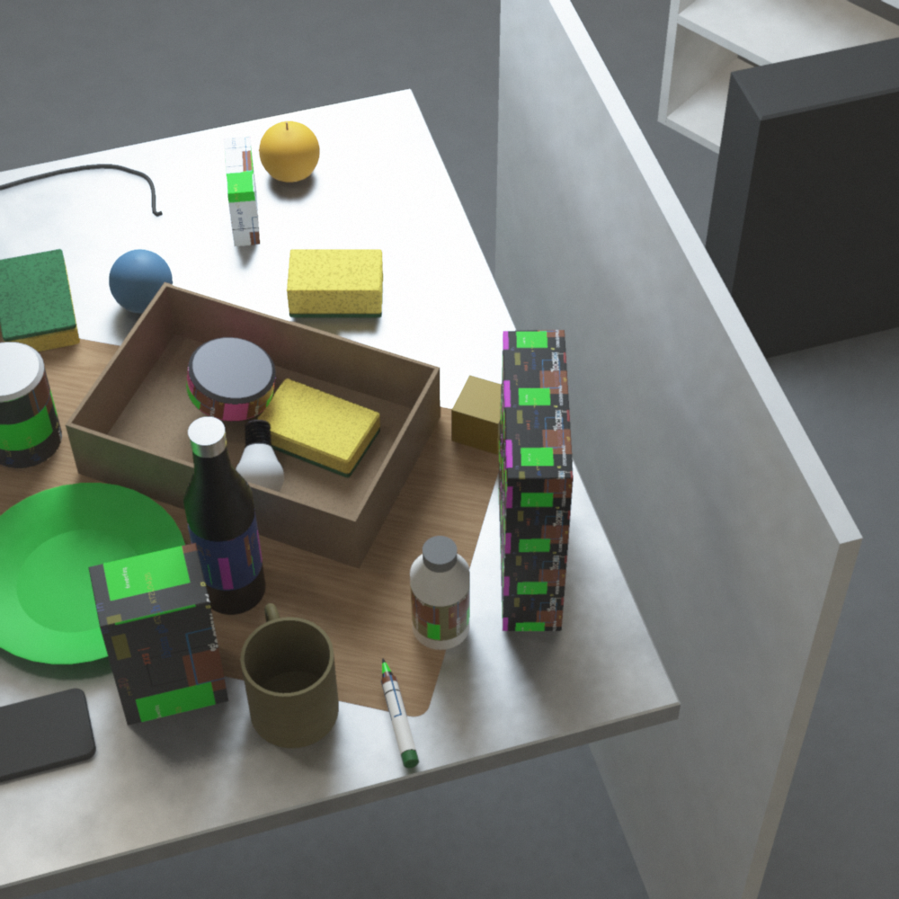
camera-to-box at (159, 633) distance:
5.0 feet
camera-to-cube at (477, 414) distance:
5.8 feet
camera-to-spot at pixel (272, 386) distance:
5.8 feet
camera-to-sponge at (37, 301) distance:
6.2 feet
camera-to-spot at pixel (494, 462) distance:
5.9 feet
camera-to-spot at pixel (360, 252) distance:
6.3 feet
